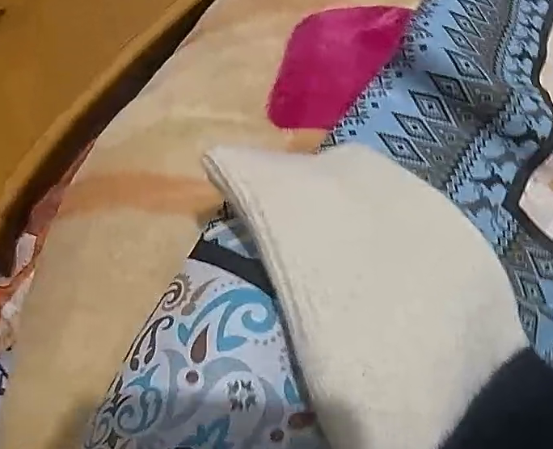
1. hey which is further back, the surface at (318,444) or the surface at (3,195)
the surface at (3,195)
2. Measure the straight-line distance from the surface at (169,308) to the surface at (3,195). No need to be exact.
0.15m
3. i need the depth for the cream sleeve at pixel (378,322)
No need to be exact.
0.13m
